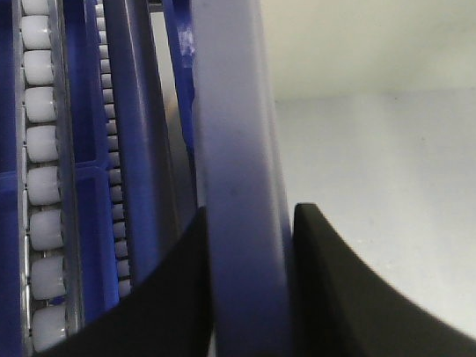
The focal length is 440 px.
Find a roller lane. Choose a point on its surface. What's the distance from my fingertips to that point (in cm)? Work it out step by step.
Where the fingertips would meet: at (258, 235), depth ≈ 12.0 cm
Roller lane: at (40, 103), depth ≈ 37.4 cm
Forward = object depth − fingertip depth = 37.4 − 12.0 = 25.4 cm
Right of the fingertips ≈ -18.5 cm
Down from the fingertips ≈ -5.0 cm
Distance = √(forward² + right² + down²) = √(25.4² + (-18.5)² + (-5.0)²) = 31.8 cm
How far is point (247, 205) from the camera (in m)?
0.090
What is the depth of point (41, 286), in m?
0.329
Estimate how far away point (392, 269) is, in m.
0.305
